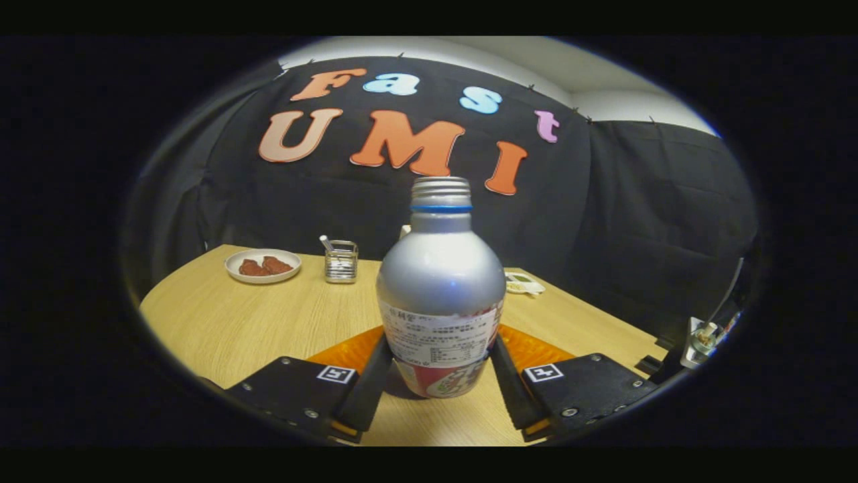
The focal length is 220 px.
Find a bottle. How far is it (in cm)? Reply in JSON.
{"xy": [439, 282], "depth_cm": 8.5}
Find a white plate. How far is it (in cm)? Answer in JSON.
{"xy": [287, 257], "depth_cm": 47.0}
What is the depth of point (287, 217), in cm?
55.6
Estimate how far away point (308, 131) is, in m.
0.49
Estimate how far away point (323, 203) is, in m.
0.57
